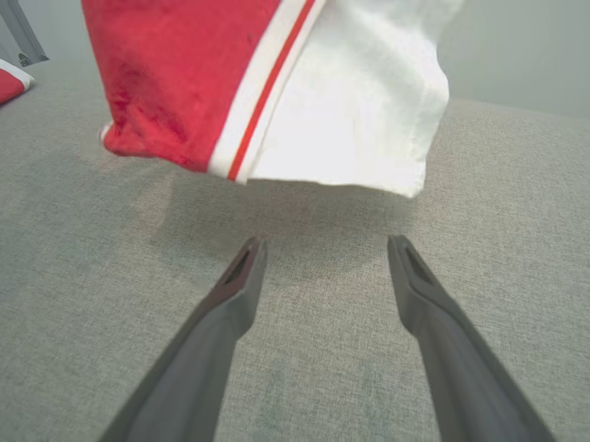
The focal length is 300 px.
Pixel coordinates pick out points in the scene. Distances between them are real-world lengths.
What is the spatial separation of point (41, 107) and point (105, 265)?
280 mm

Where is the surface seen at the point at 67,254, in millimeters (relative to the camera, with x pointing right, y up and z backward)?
(-158, -23, -216)

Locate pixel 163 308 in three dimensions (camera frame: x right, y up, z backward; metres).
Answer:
(-0.080, -0.053, -0.188)

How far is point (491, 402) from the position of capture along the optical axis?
53 millimetres

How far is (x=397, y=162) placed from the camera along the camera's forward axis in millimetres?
170

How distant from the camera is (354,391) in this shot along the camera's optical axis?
0.15 meters

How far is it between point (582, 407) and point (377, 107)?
0.19 metres

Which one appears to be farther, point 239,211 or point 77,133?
point 77,133

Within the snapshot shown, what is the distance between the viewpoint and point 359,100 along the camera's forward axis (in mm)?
158

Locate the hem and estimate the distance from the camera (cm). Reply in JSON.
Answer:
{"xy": [260, 104], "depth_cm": 13.4}

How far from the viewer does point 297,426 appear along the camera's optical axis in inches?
5.86

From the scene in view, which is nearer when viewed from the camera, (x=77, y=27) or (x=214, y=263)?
(x=214, y=263)

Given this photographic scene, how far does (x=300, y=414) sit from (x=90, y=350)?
12.5 cm

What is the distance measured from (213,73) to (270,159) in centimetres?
4.3

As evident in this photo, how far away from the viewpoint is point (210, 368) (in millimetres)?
67

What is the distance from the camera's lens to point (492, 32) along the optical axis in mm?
539

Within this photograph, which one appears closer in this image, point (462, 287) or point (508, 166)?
point (462, 287)

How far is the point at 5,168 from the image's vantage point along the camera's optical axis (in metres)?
0.28
